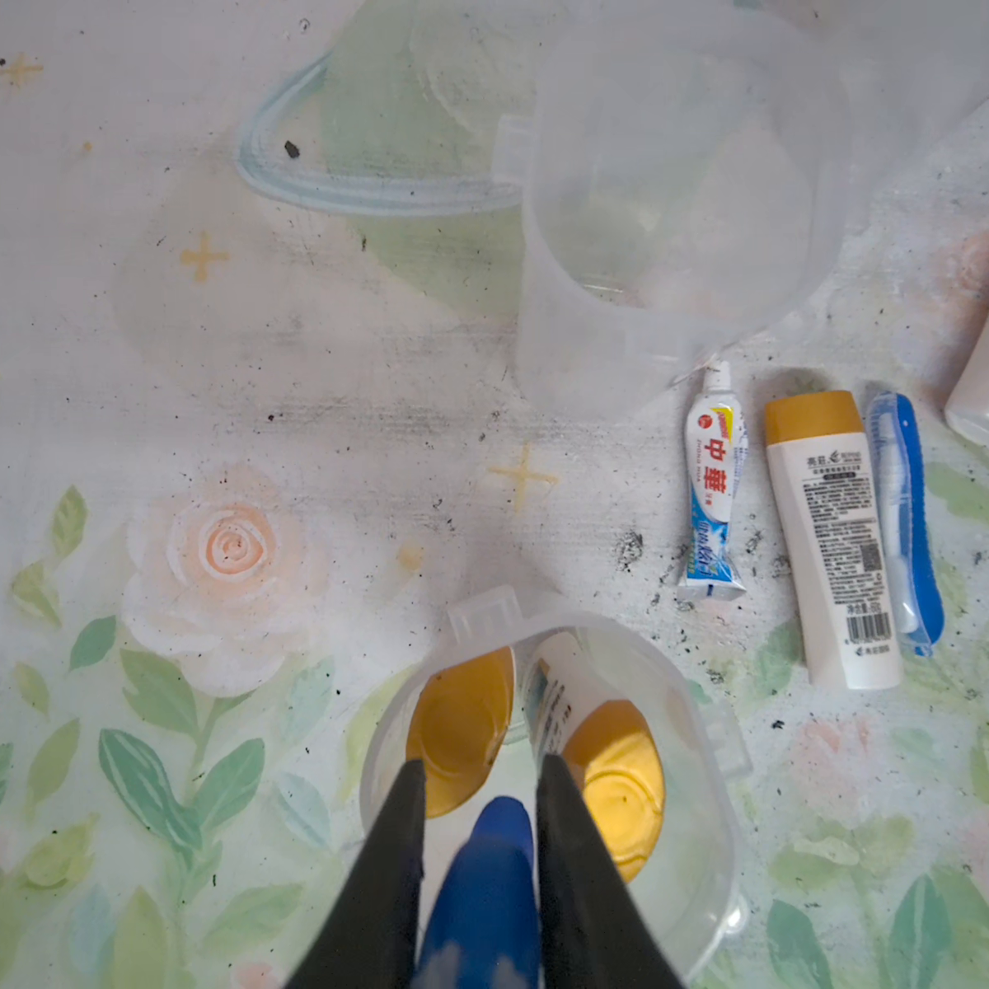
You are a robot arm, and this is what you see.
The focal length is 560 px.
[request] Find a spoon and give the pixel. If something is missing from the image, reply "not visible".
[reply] not visible
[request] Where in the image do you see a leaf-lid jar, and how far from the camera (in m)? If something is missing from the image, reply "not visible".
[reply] not visible
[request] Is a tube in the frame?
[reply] yep
